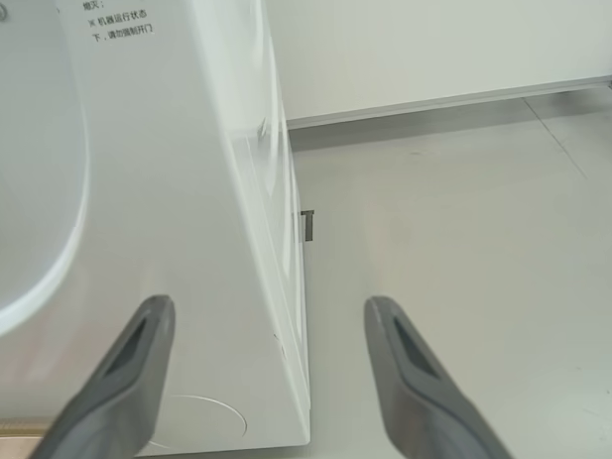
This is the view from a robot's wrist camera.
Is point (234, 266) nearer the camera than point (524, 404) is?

yes

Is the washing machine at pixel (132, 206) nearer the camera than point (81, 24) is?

no

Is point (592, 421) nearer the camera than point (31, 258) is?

no

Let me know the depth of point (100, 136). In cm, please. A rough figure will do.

24 cm

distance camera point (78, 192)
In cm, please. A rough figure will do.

27 cm

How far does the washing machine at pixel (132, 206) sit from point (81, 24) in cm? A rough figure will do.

9 cm

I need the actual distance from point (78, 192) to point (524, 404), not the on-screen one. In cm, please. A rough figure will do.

44 cm

